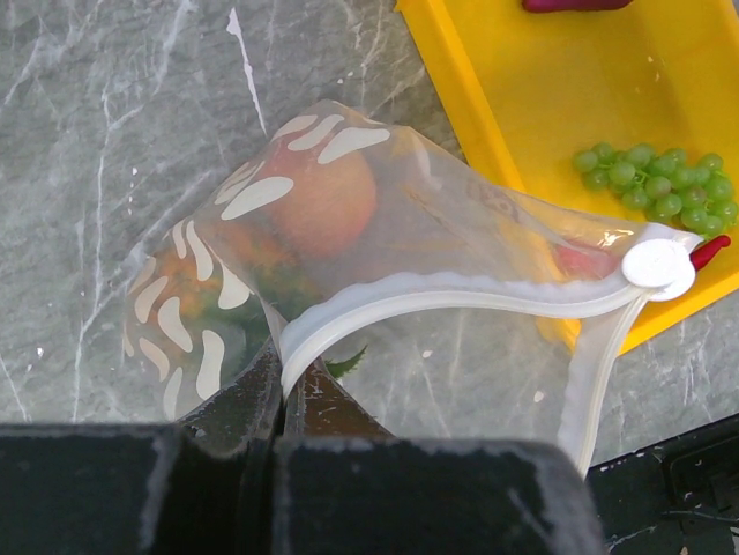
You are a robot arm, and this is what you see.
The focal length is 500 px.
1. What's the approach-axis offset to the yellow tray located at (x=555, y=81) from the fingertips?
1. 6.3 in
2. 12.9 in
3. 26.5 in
2
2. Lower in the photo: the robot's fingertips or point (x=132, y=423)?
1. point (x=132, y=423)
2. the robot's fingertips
1
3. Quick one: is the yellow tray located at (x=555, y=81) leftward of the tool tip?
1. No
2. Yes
1
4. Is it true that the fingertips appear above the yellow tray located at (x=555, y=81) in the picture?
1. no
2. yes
1
